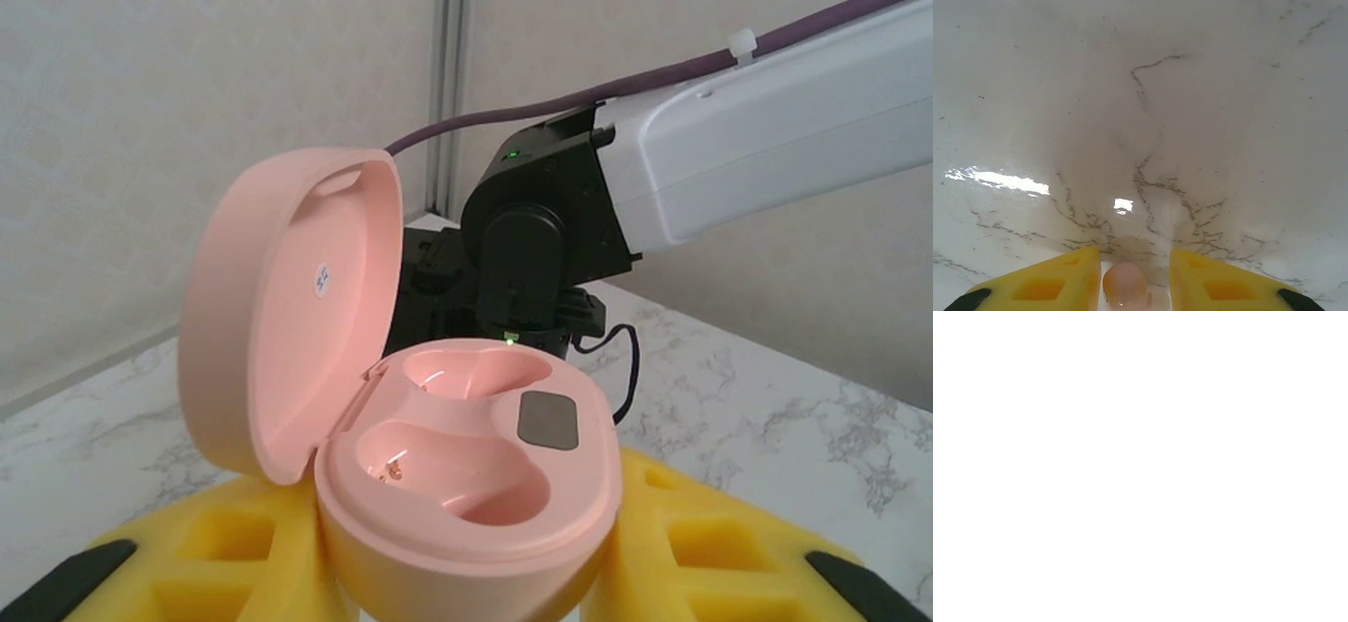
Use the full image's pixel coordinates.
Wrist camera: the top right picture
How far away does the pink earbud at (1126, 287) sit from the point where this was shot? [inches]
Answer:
Close to 3.5 inches.
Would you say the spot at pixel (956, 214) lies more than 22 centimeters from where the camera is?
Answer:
No
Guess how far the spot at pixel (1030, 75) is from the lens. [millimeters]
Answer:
The depth is 68 millimeters.
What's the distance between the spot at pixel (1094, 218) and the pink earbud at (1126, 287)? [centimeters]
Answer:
I get 2.5 centimeters.
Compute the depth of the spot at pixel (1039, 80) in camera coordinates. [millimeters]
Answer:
Somewhere near 69 millimeters.
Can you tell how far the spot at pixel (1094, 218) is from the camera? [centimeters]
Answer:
Looks like 8.8 centimeters.
